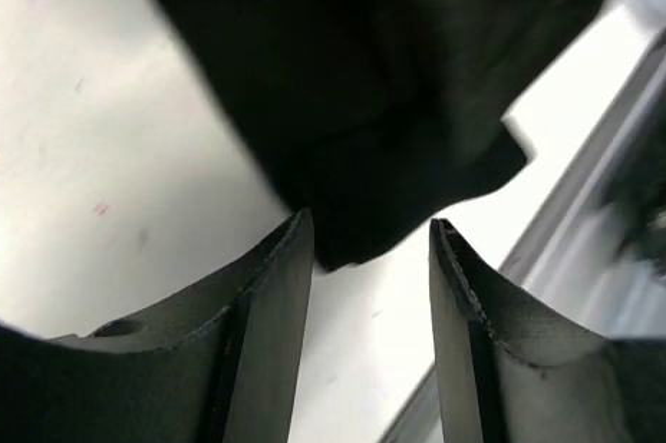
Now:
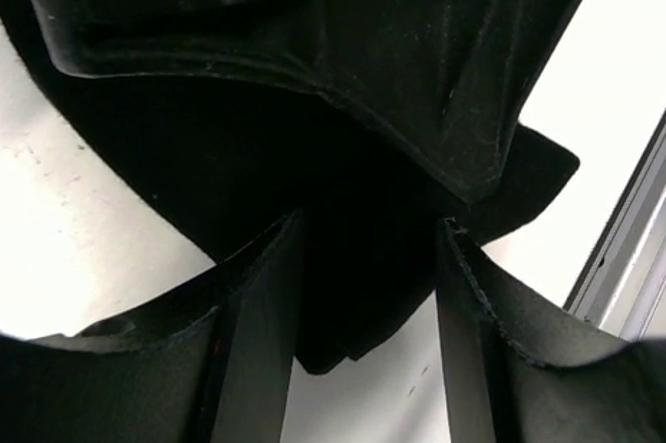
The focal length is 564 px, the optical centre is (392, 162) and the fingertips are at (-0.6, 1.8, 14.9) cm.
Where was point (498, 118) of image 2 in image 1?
[502, 103]
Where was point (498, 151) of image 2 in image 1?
[493, 129]
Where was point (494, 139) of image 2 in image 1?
[494, 120]
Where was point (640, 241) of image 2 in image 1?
[546, 249]
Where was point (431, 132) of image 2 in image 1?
[460, 96]
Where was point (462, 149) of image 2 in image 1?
[475, 119]
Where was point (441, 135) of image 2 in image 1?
[469, 102]
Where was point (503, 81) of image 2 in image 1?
[517, 76]
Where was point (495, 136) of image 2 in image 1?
[495, 118]
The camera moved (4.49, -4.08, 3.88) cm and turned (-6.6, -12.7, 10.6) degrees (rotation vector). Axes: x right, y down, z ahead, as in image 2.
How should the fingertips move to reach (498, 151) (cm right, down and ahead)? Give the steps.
In image 1: (493, 129)
Lens distortion: small
Corrected for the turn = (493, 129) rotated by (6.6, 12.7, -10.6) degrees = (617, 27)
Shift in y = 27 − 151 = -124 px
Pixels from centre = 27 − 162 = -135 px
Depth = (focal length × move down − pixels from centre × move ahead) ÷ shift = (564 × (-4.08) − (-135) × 3.88) ÷ (-124) = (-2301.12 − (-523.8)) ÷ (-124) = -1777.32 ÷ (-124) = 14.3 cm
Right of the camera = (x − centre x) × depth ÷ focal length = (498 − 392) × 14.3 ÷ 564 = 2.7 cm
Down from the camera = (y − centre y) × depth ÷ focal length = (151 − 162) × 14.3 ÷ 564 = -0.3 cm
Offset = (right, down, depth) − fingertips = (2.7, -0.3, 14.3) − (-0.6, 1.8, 14.9) = (3.3, -2.1, -0.6) cm
Between the fingers? maybe
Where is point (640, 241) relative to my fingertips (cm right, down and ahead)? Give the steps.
In image 1: (546, 249)
Lens distortion: small
Corrected for the turn = (546, 249) rotated by (6.6, 12.7, -10.6) degrees = (698, 144)
Shift in y = 144 − 241 = -97 px
Pixels from centre = 144 − 162 = -18 px
Depth = (focal length × move down − pixels from centre × move ahead) ÷ shift = (564 × (-4.08) − (-18) × 3.88) ÷ (-97) = (-2301.12 − (-69.84)) ÷ (-97) = -2231.28 ÷ (-97) = 23.0 cm
Right of the camera = (x − centre x) × depth ÷ focal length = (640 − 392) × 23.0 ÷ 564 = 10.1 cm
Down from the camera = (y − centre y) × depth ÷ focal length = (241 − 162) × 23.0 ÷ 564 = 3.2 cm
Offset = (right, down, depth) − fingertips = (10.1, 3.2, 23.0) − (-0.6, 1.8, 14.9) = (10.7, 1.4, 8.1) cm
Between the fingers? no
